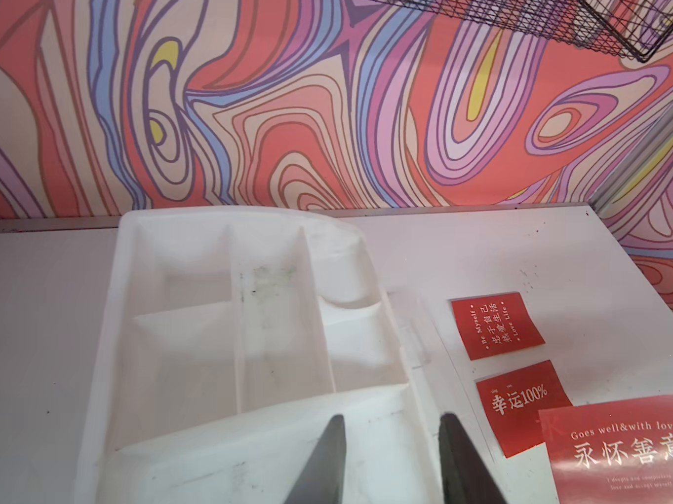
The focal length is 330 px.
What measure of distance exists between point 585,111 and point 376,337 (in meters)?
0.632

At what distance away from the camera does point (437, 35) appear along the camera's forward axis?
1.465ft

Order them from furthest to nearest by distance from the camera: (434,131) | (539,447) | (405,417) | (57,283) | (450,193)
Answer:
1. (450,193)
2. (434,131)
3. (57,283)
4. (539,447)
5. (405,417)

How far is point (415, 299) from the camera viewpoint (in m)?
0.530

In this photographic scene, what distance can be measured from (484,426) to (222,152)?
52.9 cm

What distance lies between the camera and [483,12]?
40.7cm

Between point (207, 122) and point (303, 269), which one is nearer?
point (303, 269)

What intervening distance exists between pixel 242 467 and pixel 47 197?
1.721 feet

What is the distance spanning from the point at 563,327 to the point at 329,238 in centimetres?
48.7

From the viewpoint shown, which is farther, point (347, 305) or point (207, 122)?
point (207, 122)

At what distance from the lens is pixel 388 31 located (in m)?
0.437

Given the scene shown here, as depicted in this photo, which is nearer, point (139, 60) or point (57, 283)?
point (139, 60)

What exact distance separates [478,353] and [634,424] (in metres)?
0.218

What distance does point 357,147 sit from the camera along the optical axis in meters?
0.563

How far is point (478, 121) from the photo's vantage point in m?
0.556

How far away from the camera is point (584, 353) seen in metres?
0.498

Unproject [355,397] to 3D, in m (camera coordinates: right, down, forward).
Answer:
(0.014, 0.085, 0.208)

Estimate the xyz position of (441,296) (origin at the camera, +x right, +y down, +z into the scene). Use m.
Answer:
(0.180, 0.071, 0.538)

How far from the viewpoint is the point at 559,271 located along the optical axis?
23.58 inches

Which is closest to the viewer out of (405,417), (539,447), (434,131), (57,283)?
(405,417)

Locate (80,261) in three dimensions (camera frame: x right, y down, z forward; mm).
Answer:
(-340, 12, 518)

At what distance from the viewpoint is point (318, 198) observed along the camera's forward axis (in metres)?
0.629

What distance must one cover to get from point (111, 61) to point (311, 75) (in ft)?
0.750
